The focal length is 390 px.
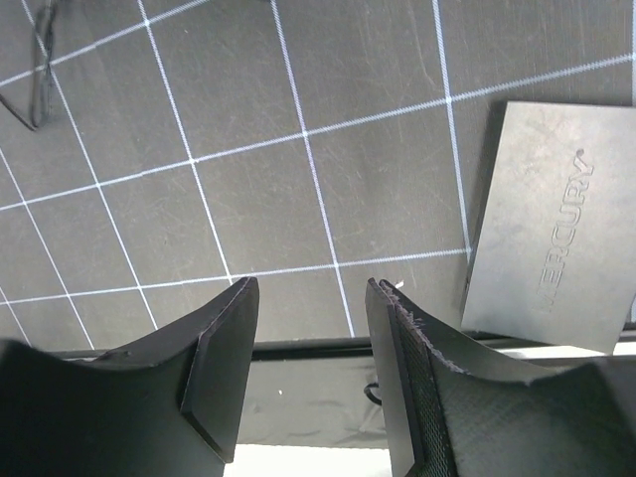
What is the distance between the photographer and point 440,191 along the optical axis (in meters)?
0.279

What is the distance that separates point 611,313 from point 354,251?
0.179m

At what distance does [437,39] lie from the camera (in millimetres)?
247

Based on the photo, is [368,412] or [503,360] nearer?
[503,360]

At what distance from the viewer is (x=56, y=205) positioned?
390mm

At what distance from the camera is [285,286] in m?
0.347

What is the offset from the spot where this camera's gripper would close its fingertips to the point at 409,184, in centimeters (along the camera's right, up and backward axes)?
(6.9, 5.7, -13.5)

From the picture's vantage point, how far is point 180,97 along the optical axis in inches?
12.25

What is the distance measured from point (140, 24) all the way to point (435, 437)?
34.5 cm

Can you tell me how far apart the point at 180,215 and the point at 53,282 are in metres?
0.204

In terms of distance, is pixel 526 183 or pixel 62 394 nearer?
pixel 62 394

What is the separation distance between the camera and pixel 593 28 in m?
0.223

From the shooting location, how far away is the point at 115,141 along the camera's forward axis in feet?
1.127

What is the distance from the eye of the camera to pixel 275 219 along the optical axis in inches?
12.80

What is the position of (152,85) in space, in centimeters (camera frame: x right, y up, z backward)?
(-13.6, 12.4, -31.4)

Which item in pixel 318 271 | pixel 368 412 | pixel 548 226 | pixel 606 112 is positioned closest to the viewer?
pixel 606 112

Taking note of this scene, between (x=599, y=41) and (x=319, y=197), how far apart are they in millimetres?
201

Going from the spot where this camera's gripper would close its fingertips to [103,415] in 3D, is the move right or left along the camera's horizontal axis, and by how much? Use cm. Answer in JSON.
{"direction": "left", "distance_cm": 2.5}

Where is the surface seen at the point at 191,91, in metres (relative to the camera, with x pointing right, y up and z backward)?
(-0.102, 0.116, -0.307)

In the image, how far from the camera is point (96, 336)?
44.5 cm

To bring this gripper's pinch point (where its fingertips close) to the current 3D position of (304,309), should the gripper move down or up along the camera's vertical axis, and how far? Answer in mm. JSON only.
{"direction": "down", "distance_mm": 46}

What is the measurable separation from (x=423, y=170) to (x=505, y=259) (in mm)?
82

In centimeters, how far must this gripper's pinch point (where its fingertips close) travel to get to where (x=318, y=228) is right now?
17.0

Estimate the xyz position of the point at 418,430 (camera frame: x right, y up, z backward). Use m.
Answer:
(0.021, -0.040, -0.081)

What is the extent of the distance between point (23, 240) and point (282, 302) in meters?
0.305

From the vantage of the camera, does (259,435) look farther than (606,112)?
Yes

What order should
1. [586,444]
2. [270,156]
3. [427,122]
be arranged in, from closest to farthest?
[586,444] < [427,122] < [270,156]
